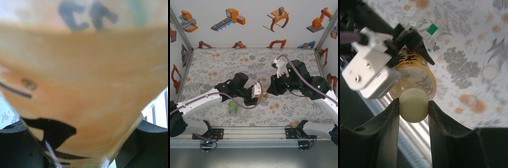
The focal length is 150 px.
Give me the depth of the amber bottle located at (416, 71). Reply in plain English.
From the look of it, the amber bottle located at (416, 71) is 17.0 centimeters from the camera.

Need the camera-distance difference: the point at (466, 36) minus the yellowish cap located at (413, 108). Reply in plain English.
Measured from the camera, the point at (466, 36) sits behind the yellowish cap located at (413, 108) by 29.3 centimeters.

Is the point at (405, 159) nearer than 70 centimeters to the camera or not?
Yep

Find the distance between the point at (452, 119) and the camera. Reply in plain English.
The point at (452, 119) is at a depth of 9.2 centimeters.

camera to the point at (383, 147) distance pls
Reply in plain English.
The range from the camera to the point at (383, 147) is 6.0 centimeters.

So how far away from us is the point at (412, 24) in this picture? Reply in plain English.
In camera coordinates, the point at (412, 24) has a depth of 47.7 centimeters.

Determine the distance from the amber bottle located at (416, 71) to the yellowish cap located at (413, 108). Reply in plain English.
distance from the amber bottle located at (416, 71) to the yellowish cap located at (413, 108) is roughly 5.1 centimeters

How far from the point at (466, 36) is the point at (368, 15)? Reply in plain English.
The 3D distance between the point at (368, 15) and the point at (466, 36) comes to 31.4 centimeters.

